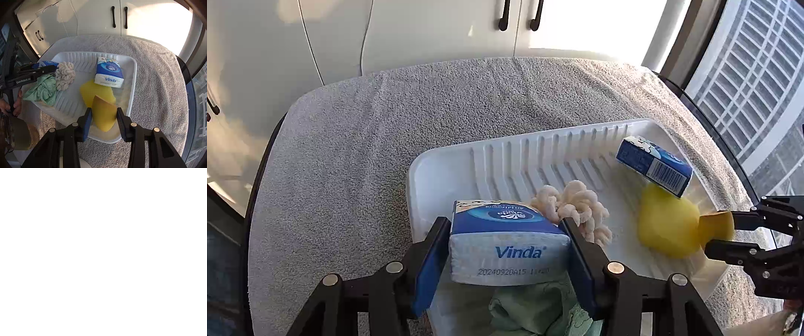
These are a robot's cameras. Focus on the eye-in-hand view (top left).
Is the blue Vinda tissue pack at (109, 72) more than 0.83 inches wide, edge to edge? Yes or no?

yes

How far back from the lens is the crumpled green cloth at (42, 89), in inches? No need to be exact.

6 inches.

